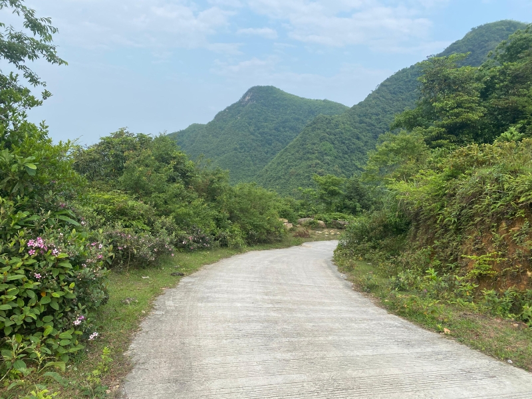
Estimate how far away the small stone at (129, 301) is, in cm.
552.7
